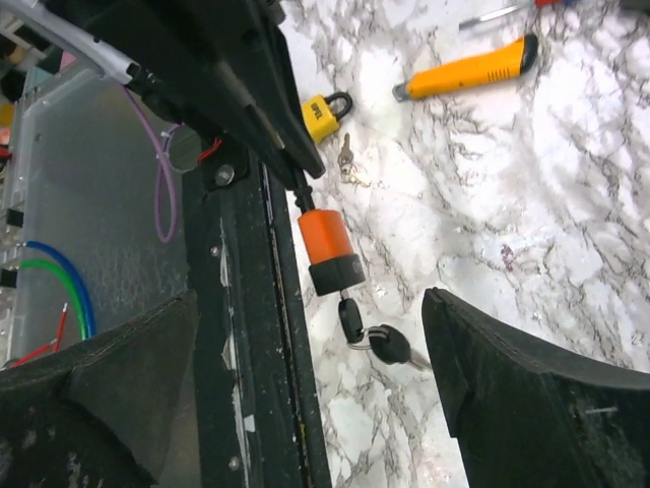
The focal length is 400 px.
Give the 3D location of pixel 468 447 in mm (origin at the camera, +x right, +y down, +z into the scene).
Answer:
(37, 54, 105)

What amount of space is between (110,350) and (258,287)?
373 mm

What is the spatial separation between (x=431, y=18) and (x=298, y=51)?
0.580 feet

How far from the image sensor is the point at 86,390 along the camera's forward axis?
8.0 cm

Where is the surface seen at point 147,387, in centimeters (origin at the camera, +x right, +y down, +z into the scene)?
(-4.9, 3.8, 10.6)

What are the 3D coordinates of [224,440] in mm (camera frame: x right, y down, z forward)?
(-111, 208, 424)

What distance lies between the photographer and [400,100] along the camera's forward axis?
44.1 cm

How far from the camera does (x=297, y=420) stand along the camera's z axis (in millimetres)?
404

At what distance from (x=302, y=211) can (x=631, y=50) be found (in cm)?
35.5

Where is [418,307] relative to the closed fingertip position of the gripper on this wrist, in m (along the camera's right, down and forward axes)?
(0.091, 0.037, 0.225)

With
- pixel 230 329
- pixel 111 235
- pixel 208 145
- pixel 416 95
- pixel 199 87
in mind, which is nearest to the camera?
pixel 199 87

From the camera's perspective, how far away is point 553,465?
69mm

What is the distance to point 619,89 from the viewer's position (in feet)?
1.14

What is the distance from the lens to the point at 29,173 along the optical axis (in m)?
0.75

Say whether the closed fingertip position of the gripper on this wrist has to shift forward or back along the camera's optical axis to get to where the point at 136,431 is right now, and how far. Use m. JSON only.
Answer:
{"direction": "back", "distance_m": 0.049}

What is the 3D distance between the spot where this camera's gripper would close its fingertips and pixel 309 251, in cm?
5.2

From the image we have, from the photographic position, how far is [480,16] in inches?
16.40

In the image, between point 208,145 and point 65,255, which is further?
point 65,255

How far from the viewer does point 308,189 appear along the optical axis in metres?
0.20

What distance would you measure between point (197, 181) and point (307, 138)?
15.28 inches

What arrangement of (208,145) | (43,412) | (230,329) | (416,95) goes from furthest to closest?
(208,145), (230,329), (416,95), (43,412)

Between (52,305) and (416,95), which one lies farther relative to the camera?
(52,305)

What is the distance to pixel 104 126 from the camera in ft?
2.24

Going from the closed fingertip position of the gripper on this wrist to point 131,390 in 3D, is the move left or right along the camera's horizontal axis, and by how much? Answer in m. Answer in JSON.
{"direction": "left", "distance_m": 0.043}

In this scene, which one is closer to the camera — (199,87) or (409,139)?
(199,87)

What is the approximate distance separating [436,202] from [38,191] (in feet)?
2.37

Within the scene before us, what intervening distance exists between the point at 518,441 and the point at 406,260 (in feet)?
1.04
